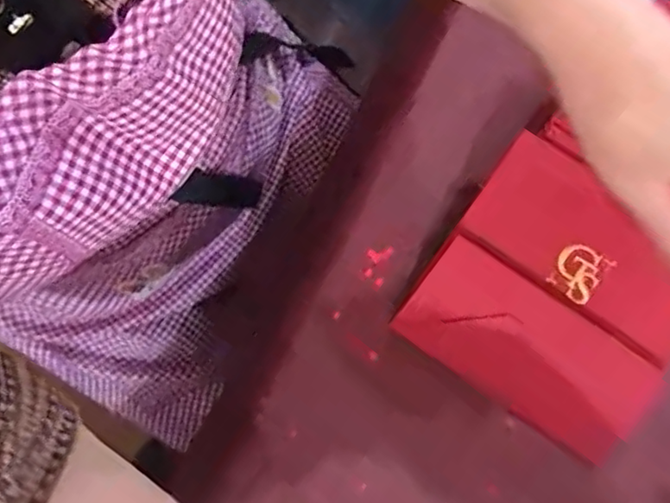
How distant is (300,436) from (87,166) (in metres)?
0.199

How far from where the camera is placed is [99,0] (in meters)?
0.227

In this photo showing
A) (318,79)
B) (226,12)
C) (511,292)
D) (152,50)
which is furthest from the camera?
(318,79)

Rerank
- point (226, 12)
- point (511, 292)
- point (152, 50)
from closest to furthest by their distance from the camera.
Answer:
point (152, 50), point (226, 12), point (511, 292)

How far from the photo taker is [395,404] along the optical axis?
1.207ft

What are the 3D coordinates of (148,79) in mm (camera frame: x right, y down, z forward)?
(-78, -71, 242)

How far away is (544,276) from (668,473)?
0.138 metres

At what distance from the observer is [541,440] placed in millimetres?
372

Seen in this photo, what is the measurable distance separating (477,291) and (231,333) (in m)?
0.278

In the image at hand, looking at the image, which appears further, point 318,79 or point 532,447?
point 318,79

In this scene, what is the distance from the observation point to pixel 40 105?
236 millimetres

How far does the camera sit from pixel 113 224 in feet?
0.932

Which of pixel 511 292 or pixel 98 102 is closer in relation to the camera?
pixel 98 102

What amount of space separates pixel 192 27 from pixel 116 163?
0.240 ft

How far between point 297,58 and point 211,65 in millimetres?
283

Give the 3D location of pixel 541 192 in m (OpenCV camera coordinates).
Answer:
(0.119, -0.035, 0.351)

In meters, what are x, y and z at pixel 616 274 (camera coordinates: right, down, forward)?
(0.157, 0.012, 0.347)

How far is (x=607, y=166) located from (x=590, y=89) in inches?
1.40

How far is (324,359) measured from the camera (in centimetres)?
37.0

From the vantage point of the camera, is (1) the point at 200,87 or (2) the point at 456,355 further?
(2) the point at 456,355

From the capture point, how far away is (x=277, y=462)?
0.360 metres

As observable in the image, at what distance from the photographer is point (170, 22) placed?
9.07 inches

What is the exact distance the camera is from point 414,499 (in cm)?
36.4
